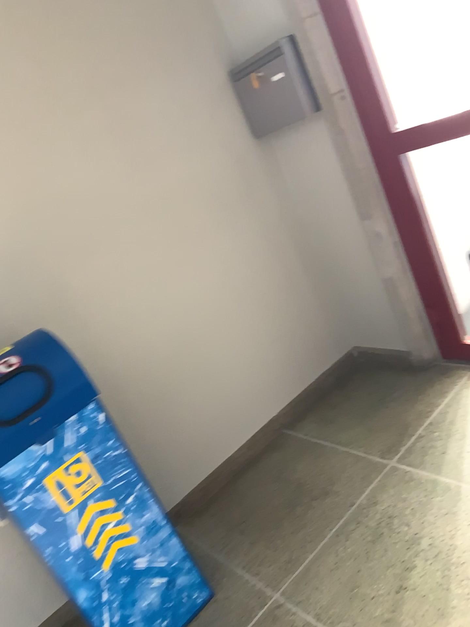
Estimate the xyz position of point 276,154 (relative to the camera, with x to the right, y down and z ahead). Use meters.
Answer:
(0.20, -0.77, 2.57)

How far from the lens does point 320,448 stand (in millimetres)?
2334

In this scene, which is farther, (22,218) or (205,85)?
(205,85)

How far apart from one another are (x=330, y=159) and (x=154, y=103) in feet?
2.62

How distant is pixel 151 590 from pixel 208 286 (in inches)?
49.0

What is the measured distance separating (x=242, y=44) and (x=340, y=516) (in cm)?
203

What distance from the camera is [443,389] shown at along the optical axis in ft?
7.65

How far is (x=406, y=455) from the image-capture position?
6.74 ft

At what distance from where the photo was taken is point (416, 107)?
142 inches

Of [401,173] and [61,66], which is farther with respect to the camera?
[401,173]

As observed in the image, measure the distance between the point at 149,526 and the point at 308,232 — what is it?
5.35 feet

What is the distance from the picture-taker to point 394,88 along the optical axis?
266 centimetres

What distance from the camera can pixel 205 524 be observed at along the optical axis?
2.18m

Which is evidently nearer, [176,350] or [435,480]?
[435,480]

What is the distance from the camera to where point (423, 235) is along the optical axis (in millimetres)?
2279

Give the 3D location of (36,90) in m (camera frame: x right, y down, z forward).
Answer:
(-0.74, -0.82, 1.95)

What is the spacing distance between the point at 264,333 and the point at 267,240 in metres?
0.46

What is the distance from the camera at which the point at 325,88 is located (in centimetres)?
217

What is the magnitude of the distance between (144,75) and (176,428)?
4.97 ft

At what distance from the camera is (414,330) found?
8.25 ft

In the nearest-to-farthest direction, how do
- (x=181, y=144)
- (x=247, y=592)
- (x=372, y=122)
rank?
(x=247, y=592), (x=372, y=122), (x=181, y=144)

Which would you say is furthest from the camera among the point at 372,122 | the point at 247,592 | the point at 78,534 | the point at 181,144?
the point at 181,144

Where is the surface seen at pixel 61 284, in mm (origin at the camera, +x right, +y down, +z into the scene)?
(-669, -106, 2008)
